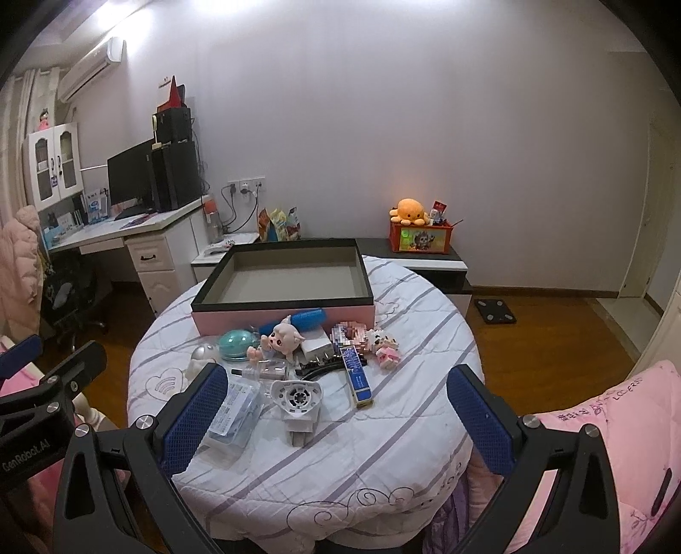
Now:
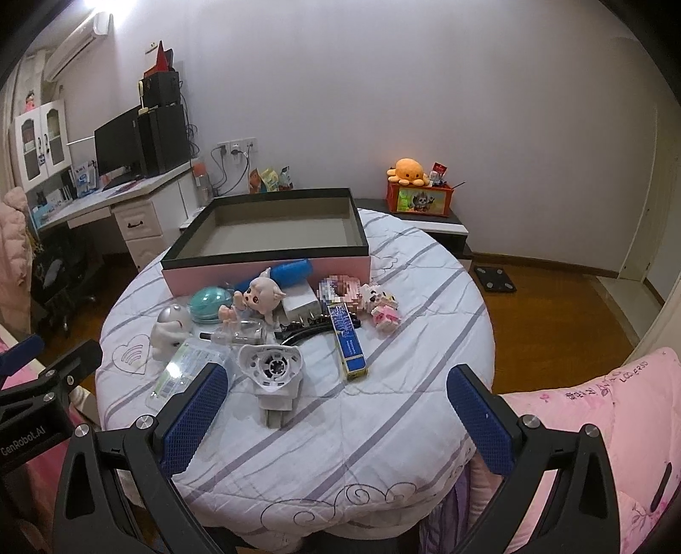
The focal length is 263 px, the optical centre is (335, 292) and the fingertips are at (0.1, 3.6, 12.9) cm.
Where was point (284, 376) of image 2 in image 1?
[307, 405]
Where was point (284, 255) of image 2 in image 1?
[302, 305]
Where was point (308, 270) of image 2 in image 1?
[323, 318]
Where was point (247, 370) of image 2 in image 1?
[276, 400]
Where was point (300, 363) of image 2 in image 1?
[320, 394]
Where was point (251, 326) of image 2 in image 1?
[275, 364]
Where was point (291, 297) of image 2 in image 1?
[309, 340]
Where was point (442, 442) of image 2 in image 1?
[435, 457]
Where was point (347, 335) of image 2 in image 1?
[356, 372]
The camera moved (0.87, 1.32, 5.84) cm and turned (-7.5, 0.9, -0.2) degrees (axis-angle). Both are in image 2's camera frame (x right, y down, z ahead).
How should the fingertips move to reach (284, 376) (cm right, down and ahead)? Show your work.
In image 1: (307, 405)
Lens distortion: small
Corrected for the turn = (307, 405) rotated by (7.5, -0.9, 0.2) degrees = (304, 366)
Disparity in x = 304 - 284 = 20 px
Pixels from centre = 304 - 335 = -31 px
Depth = (focal length * move right - pixels from centre * move ahead) / disparity = (263 * 0.87 - (-31) * 5.84) / 20 = (228.81 - (-181.04)) / 20 = 409.85 / 20 = 20.5 cm
Right of the camera ≈ -4.1 cm
Down from the camera ≈ 6.9 cm
Offset = (right, down, depth) - fingertips = (-4.1, 6.9, 20.5) - (0.1, 3.6, 12.9) = (-4.2, 3.3, 7.6) cm
If I closed now, would that point be between the fingertips? no
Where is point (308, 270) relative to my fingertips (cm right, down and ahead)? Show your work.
In image 1: (323, 318)
Lens distortion: small
Corrected for the turn = (323, 318) rotated by (7.5, -0.9, 0.2) degrees = (319, 283)
Disparity in y = 283 - 270 = 13 px
Pixels from centre = 283 - 292 = -9 px
Depth = (focal length * move down - pixels from centre * move ahead) / disparity = (263 * 1.32 - (-9) * 5.84) / 13 = (347.16 - (-52.56)) / 13 = 399.72 / 13 = 30.7 cm
Right of the camera = (x - centre x) * depth / focal length = (308 - 335) * 30.7 / 263 = -3.2 cm
Down from the camera = (y - centre y) * depth / focal length = (270 - 292) * 30.7 / 263 = -2.6 cm
Offset = (right, down, depth) - fingertips = (-3.2, -2.6, 30.7) - (0.1, 3.6, 12.9) = (-3.3, -6.2, 17.8) cm
If I closed now, would that point be between the fingertips? no
